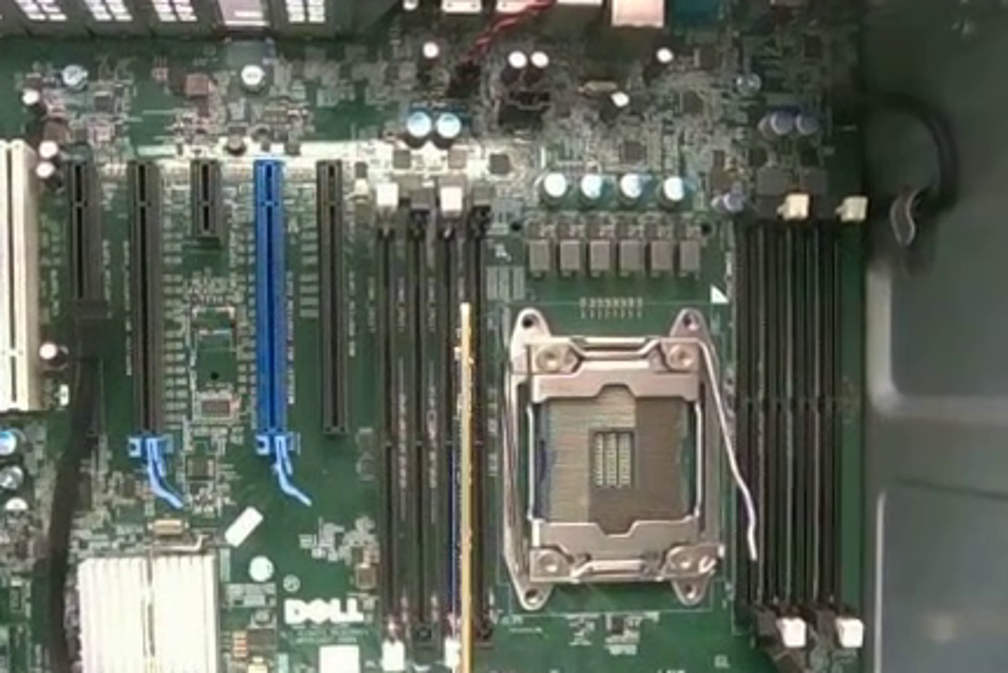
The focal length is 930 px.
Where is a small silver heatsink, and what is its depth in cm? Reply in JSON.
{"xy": [151, 620], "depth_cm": 30.5}
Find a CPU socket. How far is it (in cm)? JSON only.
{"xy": [615, 456], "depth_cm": 31.8}
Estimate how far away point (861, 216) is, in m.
0.30
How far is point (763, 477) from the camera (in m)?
0.32
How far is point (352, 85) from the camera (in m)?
0.31
